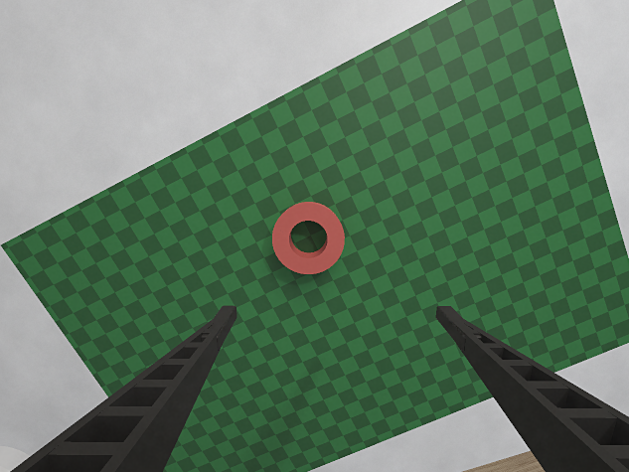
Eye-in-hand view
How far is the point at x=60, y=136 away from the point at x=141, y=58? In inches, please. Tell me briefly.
About 3.8 inches, straight-line.
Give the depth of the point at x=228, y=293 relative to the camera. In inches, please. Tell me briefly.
That's 10.4 inches.
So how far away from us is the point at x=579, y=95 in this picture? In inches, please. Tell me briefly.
I'd say 9.2 inches.
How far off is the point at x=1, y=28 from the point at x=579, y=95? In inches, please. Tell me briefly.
Around 18.3 inches, point to point.
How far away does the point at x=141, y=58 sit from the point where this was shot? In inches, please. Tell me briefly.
It's about 9.0 inches away.
